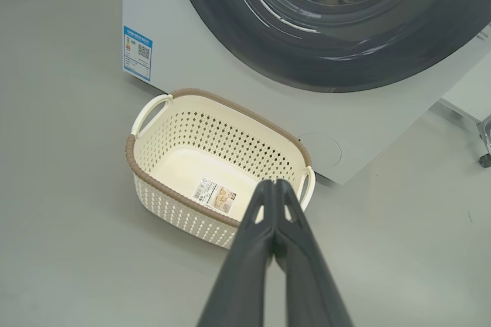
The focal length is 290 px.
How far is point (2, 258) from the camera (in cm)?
39.7
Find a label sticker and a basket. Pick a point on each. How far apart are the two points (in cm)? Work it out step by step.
Label sticker: at (216, 196), depth ≈ 57.6 cm
Basket: at (207, 147), depth ≈ 62.6 cm
Gap in the image plane ≈ 10.0 cm
Depth gap = 62.6 − 57.6 = 5.0 cm
Straight-line distance = √(gap in the image plane² + depth gap²) = √(10.0² + 5.0²) = 11.2 cm
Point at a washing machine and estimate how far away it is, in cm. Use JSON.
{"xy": [330, 31], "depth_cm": 43.9}
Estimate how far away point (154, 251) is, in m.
0.48
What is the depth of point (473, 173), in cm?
105.9
